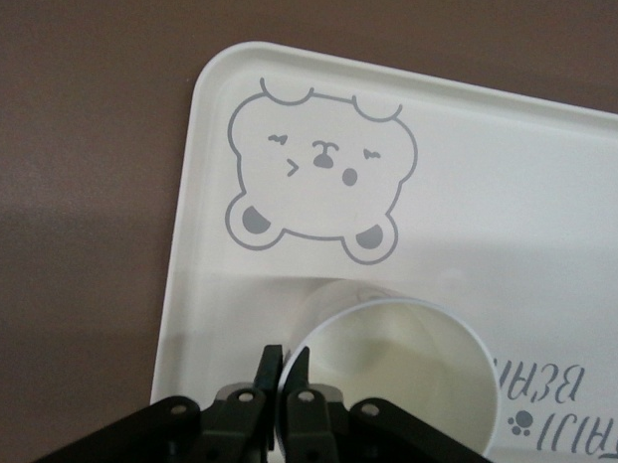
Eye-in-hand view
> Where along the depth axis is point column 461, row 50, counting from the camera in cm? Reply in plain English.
The camera is 22.2 cm from point column 461, row 50.
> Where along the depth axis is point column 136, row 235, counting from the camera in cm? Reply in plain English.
The camera is 19.9 cm from point column 136, row 235.
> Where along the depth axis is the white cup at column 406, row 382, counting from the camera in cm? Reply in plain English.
The camera is 19.6 cm from the white cup at column 406, row 382.
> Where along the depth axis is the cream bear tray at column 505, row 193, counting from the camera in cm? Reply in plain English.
The camera is 22.3 cm from the cream bear tray at column 505, row 193.
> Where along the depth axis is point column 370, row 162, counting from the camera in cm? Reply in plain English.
The camera is 21.2 cm from point column 370, row 162.
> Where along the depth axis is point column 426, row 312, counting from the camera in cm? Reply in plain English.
The camera is 18.2 cm from point column 426, row 312.
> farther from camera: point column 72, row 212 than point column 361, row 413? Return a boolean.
True
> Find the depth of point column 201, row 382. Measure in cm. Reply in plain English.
Somewhere near 20.0 cm.
